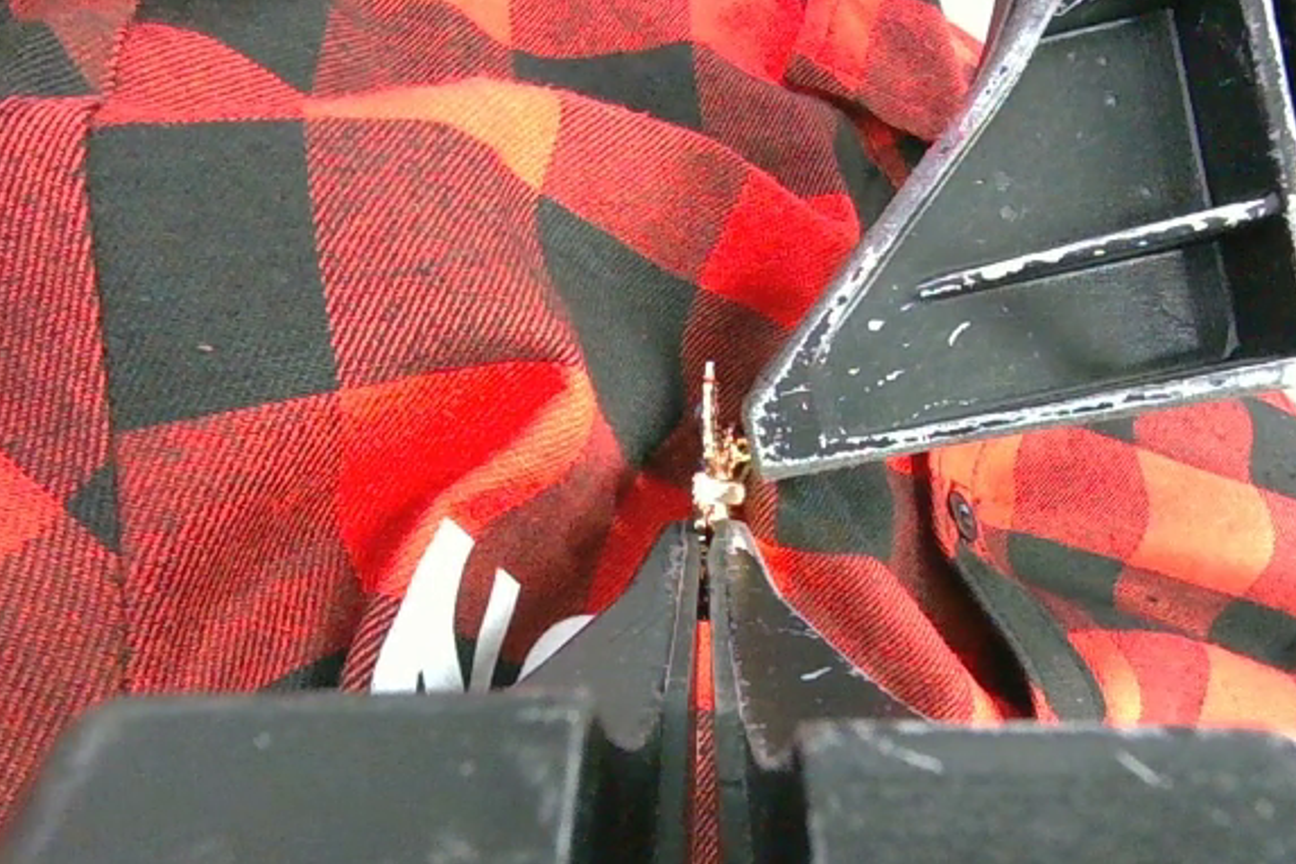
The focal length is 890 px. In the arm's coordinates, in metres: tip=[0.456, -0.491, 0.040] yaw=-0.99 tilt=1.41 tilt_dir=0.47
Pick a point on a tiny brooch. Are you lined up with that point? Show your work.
Tiny brooch: pixel (720, 480)
Going straight down, the gripper lands at: (704, 544)
Gap right in the image ≈ -0.003 m
Gap up in the image ≈ 0.008 m
Image right, in the arm's axes = (cos(yaw), sin(yaw)) = (cos(-0.99), sin(-0.99)) = (0.549, -0.836)
Image up, in the arm's axes = (-sin(yaw), cos(yaw)) = (0.836, 0.549)
Move = gap right × image right + gap up × image up = -0.003 × (0.549, -0.836) + 0.008 × (0.836, 0.549) = (0.005, 0.007) m
Target = tip + move = (0.456, -0.491) + (0.005, 0.007) = (0.461, -0.484) m
Distance to move = √(0.005² + 0.007²) = 0.009 m
Lined up (within 0.02 m)? 0.009 < 0.02, so yes
